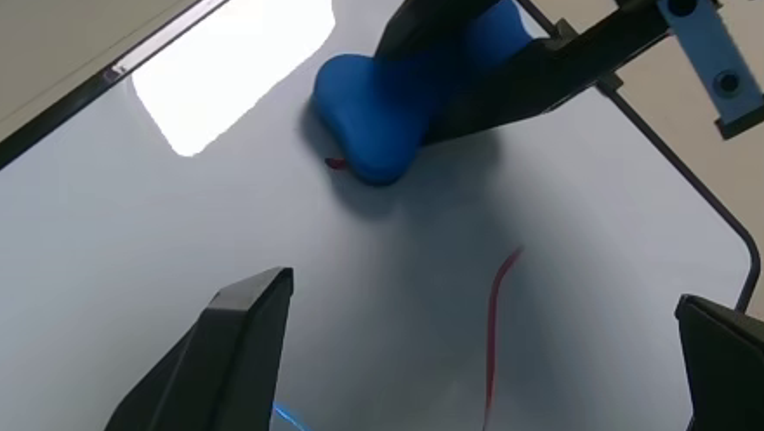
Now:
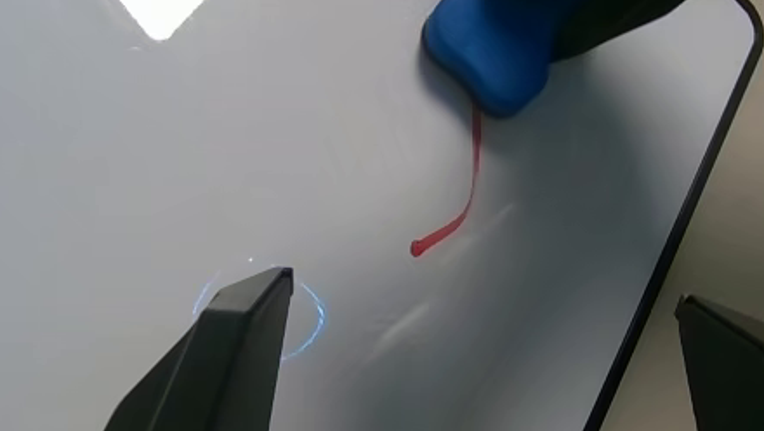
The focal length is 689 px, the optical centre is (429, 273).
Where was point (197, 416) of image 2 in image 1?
on the gripper
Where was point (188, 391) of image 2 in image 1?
on the gripper
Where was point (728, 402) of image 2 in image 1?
on the gripper
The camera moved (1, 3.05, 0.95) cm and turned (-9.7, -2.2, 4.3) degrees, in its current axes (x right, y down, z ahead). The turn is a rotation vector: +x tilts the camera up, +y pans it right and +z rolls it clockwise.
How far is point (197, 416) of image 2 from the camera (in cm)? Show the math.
In image 1: it moves with the camera, so can't triangulate
Depth by eye ~ 8.1 cm
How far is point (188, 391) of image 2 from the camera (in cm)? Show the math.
In image 1: it moves with the camera, so can't triangulate
Depth by eye ~ 8.4 cm
